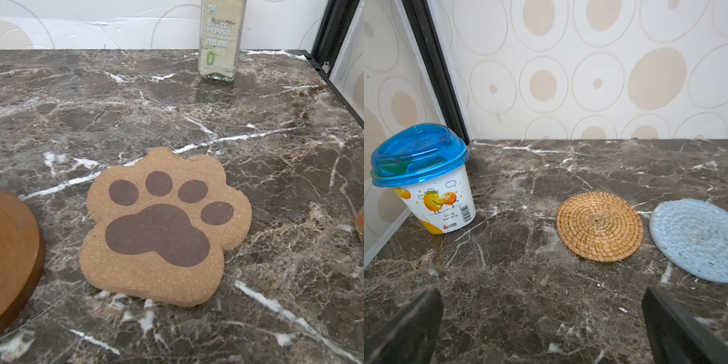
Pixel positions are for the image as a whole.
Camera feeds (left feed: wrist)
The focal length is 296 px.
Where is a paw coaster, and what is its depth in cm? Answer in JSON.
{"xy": [165, 225], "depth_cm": 20.1}
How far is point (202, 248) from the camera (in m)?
0.194
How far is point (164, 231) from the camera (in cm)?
19.9
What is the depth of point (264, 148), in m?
0.272
